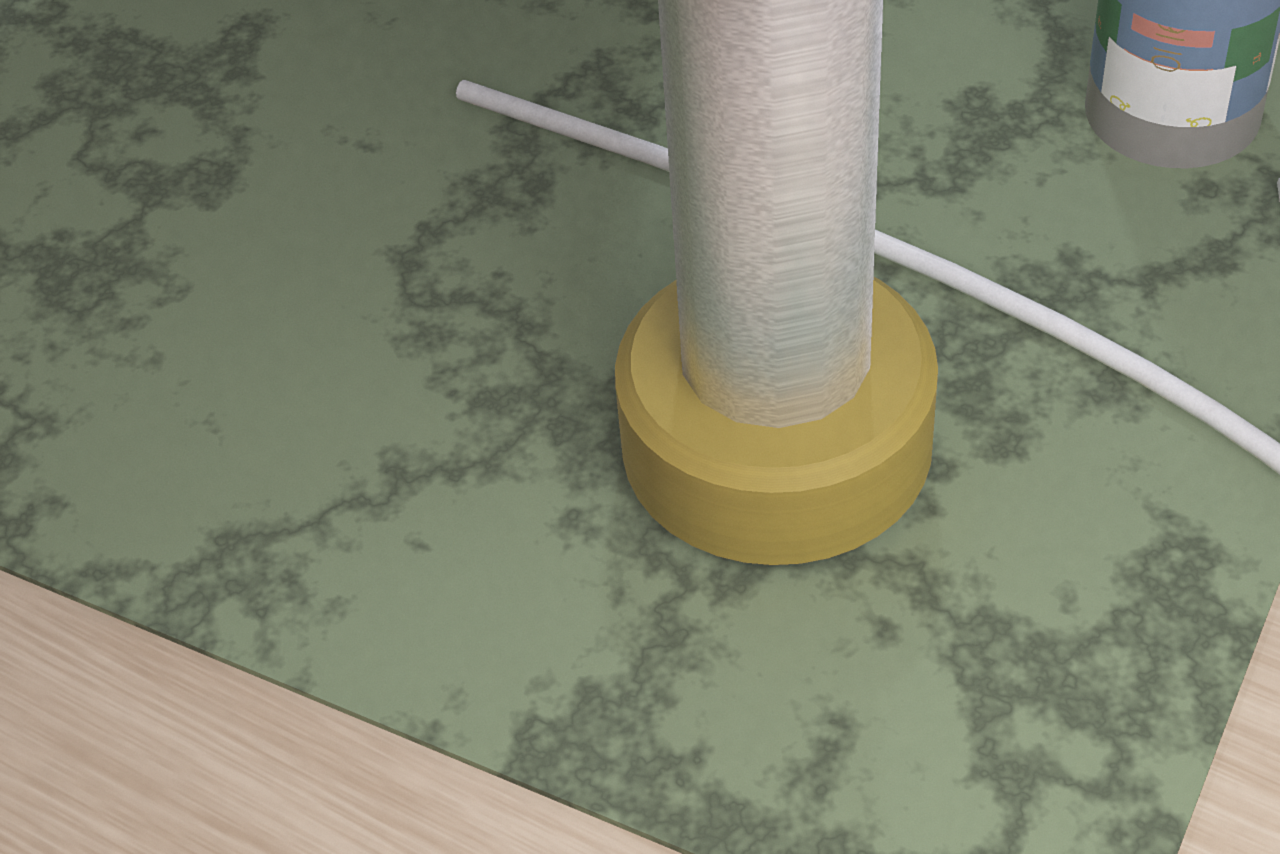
the spot at pixel (739, 391) distance from lens (m) = 0.475
lens-to-spot at pixel (1111, 310) distance (m) = 0.546
the spot at pixel (686, 515) camera range (m) = 0.492
lens-to-spot at pixel (1171, 503) distance (m) = 0.505
est. distance the spot at pixel (686, 515) to the spot at pixel (766, 123) (m) = 0.114
which farther the spot at pixel (766, 123) or the spot at pixel (586, 140) = spot at pixel (586, 140)
